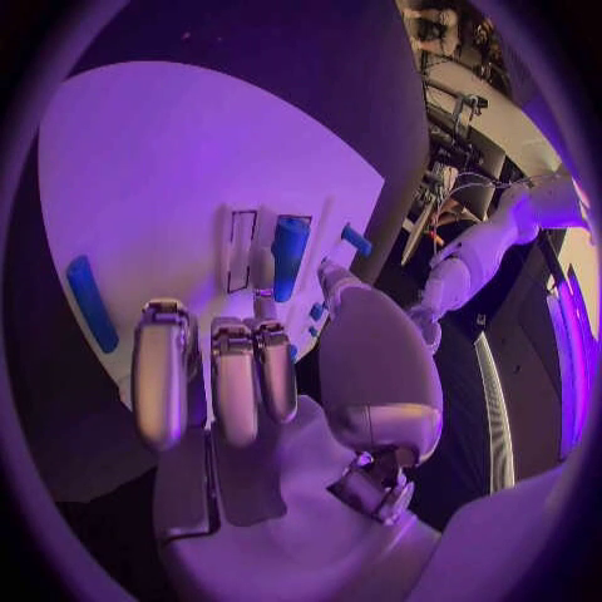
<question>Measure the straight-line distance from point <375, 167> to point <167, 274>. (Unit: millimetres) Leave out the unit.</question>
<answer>280</answer>
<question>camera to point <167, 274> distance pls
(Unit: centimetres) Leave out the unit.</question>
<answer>9.2</answer>
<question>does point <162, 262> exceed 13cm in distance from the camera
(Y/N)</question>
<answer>N</answer>
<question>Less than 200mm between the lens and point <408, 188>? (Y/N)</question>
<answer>N</answer>
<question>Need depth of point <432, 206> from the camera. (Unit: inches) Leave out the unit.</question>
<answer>44.5</answer>
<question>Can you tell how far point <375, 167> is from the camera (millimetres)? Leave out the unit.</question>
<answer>210</answer>
